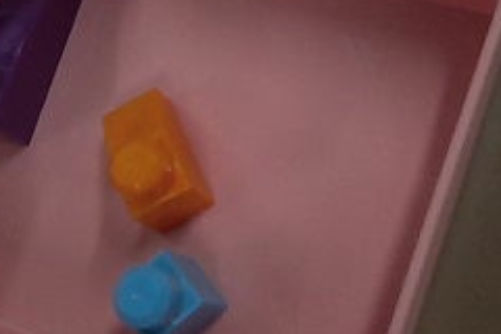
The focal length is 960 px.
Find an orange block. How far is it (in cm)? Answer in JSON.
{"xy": [159, 180], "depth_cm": 42.5}
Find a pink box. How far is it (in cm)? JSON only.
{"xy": [316, 11], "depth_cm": 49.7}
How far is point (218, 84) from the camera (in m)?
0.495
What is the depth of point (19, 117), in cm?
49.4
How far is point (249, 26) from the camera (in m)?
0.503
